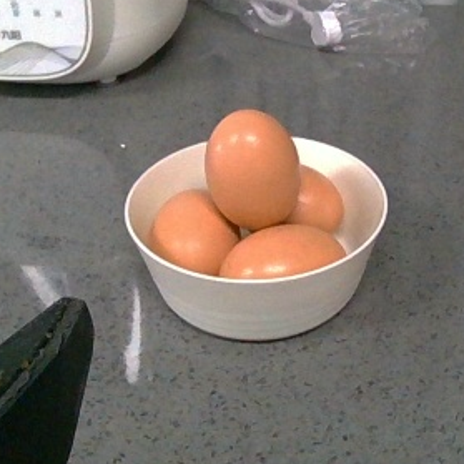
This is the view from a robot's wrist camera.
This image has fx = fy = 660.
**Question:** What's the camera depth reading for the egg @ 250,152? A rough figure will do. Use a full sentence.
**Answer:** The egg @ 250,152 sits 28 centimetres from the camera.

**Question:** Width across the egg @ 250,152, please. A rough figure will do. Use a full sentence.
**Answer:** The egg @ 250,152 is roughly 4 centimetres across.

